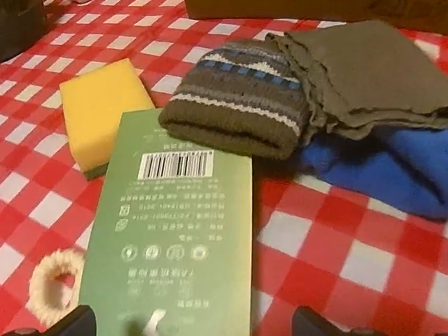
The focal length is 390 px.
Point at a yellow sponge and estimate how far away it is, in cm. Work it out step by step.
Pixel: (96, 98)
Opposite edges: (67, 135), (149, 96)
Size in pixels = √((149 - 67)² + (135 - 96)²) = 91 px
True size ≈ 6.9 cm
Distance from the camera = focal length · true size / size in pixels = 390 · 6.9 / 91 = 29.6 cm
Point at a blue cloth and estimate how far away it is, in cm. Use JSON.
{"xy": [429, 173], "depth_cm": 19.6}
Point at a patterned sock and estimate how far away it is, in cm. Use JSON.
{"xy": [241, 100], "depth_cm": 23.0}
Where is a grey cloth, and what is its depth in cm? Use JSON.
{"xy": [362, 74], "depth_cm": 23.7}
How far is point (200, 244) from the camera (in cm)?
20.5
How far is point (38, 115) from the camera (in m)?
0.358
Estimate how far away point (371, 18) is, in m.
0.350
